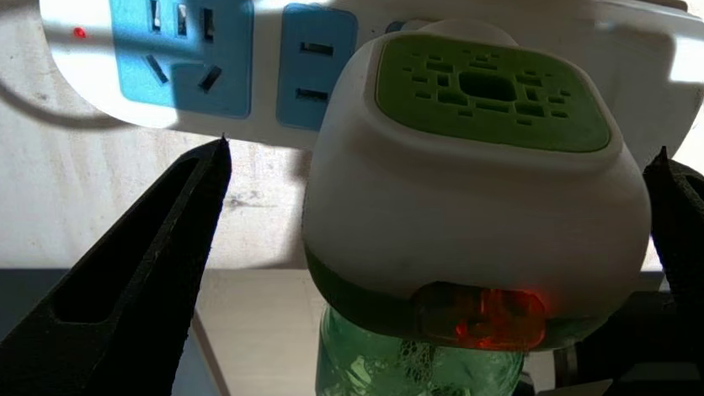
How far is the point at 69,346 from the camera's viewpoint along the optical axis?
83 mm

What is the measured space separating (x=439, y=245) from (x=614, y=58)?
3.58 inches

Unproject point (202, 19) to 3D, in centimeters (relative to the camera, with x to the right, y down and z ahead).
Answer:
(-3.5, -4.2, 13.2)

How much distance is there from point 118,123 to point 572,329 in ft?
0.521

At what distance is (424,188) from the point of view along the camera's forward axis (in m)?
0.074

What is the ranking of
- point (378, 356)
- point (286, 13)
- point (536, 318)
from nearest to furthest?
point (536, 318), point (378, 356), point (286, 13)

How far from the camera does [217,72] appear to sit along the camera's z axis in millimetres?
139

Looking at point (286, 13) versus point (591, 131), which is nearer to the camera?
point (591, 131)

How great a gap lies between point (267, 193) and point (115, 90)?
67 mm

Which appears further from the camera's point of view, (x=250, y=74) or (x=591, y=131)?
(x=250, y=74)

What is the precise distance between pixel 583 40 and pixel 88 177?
170 millimetres

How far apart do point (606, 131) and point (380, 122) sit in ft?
0.122

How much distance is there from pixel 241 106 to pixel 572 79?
0.085m

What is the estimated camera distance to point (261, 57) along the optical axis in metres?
0.136

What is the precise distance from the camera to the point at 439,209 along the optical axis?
0.241 feet

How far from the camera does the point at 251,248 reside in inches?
8.54

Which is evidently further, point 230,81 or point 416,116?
point 230,81

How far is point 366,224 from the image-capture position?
0.073 meters

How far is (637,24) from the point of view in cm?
13.0

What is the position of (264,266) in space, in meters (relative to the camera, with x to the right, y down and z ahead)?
(-0.034, 0.027, 0.222)

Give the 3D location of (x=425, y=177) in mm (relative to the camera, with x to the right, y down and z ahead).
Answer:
(10, -3, 74)

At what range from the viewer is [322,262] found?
0.081 m

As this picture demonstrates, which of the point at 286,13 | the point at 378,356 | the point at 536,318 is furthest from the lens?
the point at 286,13
